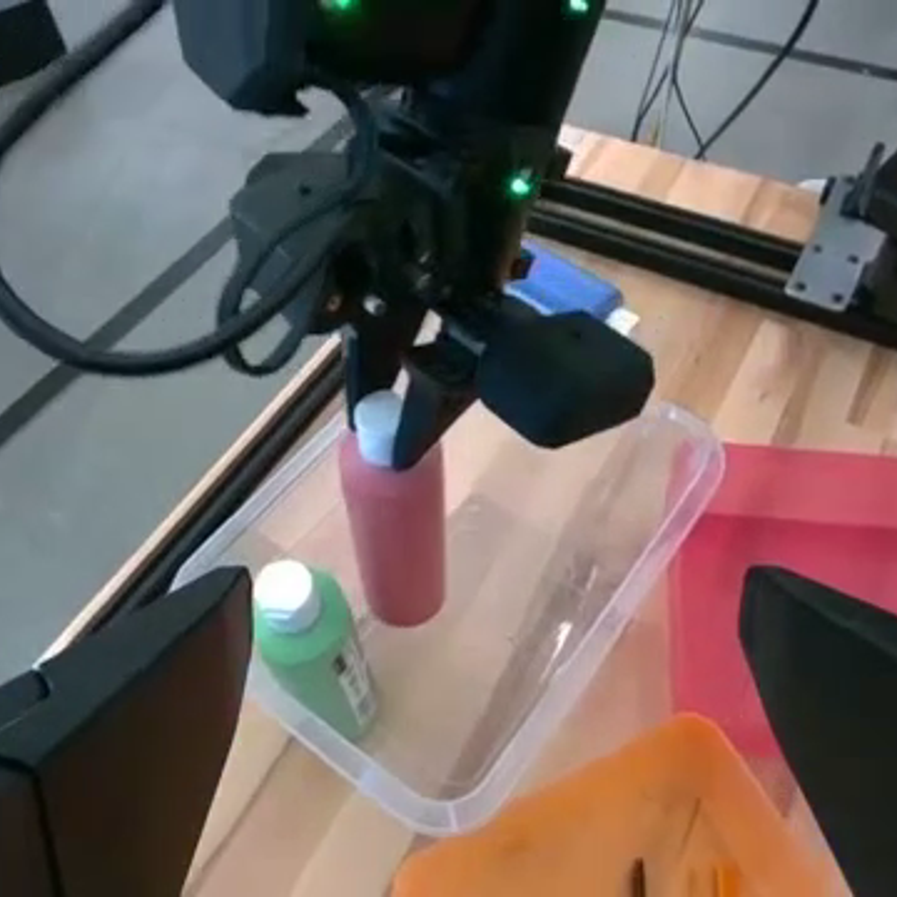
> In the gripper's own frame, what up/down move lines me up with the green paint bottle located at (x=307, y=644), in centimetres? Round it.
The TCP, moving up or down in the gripper's own frame to center on the green paint bottle located at (x=307, y=644), needs to go 15 centimetres down.
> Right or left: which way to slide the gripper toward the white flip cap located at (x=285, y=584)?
It's left for the white flip cap located at (x=285, y=584).
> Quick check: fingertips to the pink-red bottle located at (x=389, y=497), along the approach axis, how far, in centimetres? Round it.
25 centimetres.
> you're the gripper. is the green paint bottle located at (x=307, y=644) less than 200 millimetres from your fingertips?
no
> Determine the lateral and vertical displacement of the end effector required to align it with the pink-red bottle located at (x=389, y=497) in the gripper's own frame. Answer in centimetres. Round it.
In the end effector's frame, pointing the fingers straight at the pink-red bottle located at (x=389, y=497) calls for a shift of 3 centimetres left and 9 centimetres down.
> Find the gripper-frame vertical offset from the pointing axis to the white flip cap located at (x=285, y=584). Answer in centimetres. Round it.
In the gripper frame, the vertical correction needed to align with the white flip cap located at (x=285, y=584) is 12 centimetres down.
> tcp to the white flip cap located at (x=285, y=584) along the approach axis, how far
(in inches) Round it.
9 inches forward.
